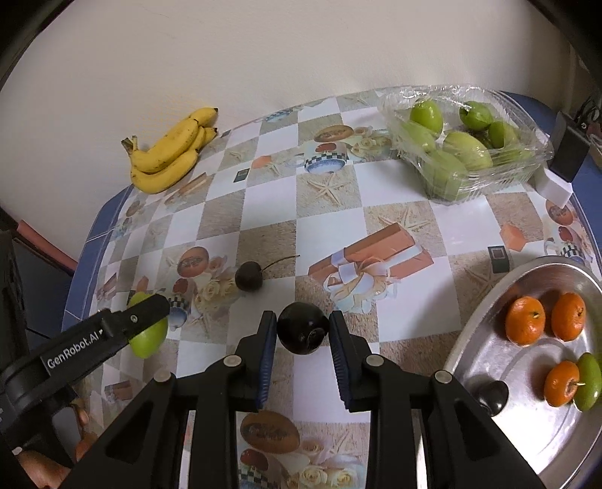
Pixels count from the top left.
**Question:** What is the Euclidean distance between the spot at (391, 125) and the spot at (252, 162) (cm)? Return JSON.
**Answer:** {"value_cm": 19.0}

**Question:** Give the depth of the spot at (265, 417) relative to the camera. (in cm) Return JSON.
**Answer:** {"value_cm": 15.4}

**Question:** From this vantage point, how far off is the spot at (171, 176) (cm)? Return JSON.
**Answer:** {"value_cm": 34.7}

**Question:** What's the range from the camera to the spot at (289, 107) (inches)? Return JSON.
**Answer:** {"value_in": 13.7}

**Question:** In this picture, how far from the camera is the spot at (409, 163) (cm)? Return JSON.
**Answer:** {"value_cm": 21.4}

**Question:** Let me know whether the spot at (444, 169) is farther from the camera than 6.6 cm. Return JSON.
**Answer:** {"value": true}

